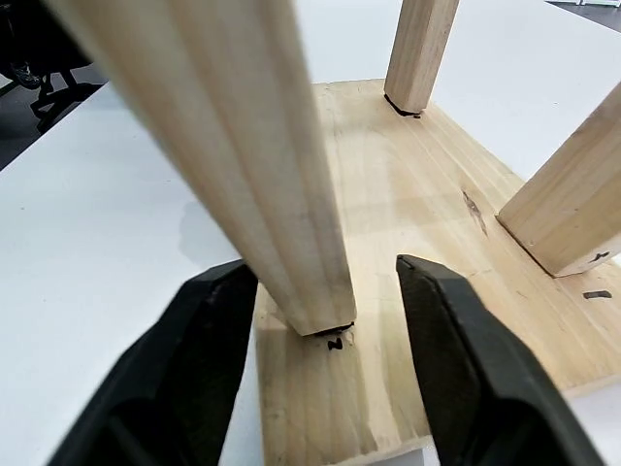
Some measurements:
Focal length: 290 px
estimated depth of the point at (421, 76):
9 inches
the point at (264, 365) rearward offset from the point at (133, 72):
3 inches
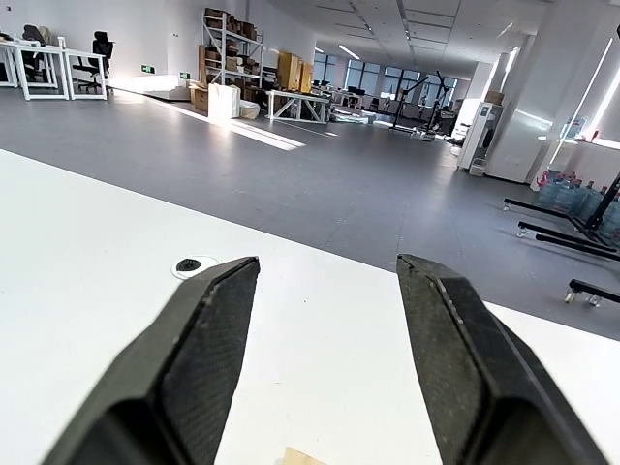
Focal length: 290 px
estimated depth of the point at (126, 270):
13 inches
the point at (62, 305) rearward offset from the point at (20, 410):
3 inches
